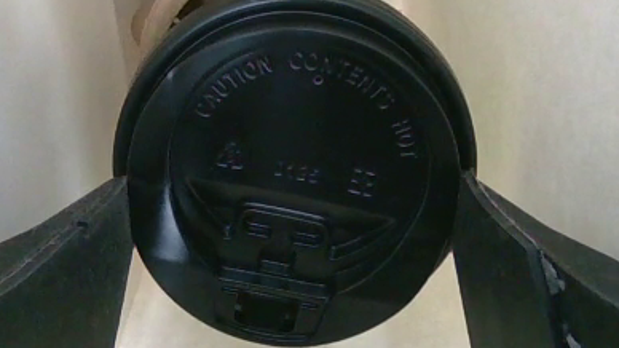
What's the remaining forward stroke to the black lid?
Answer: Roughly 0.008 m ahead of the tips.
